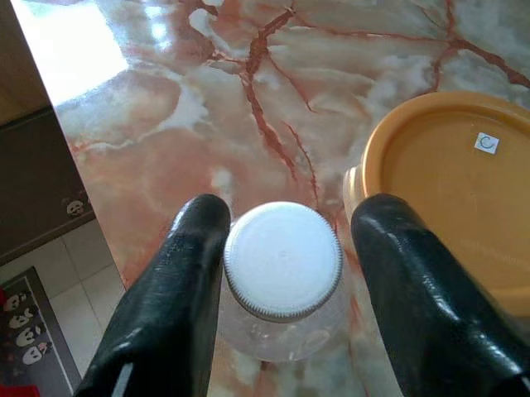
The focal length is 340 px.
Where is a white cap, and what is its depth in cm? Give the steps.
Pixel: (282, 248)
Endpoints: (256, 207), (309, 314)
Size in the image = sqrt((309 - 256)^2 + (314 - 207)^2) = 119 px
True size ≈ 3.3 cm
Depth = focal length * true size / size in the image = 340 * 3.3 / 119 = 9.4 cm
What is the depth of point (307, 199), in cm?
23.0
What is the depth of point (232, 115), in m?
0.258
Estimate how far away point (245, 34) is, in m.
0.295
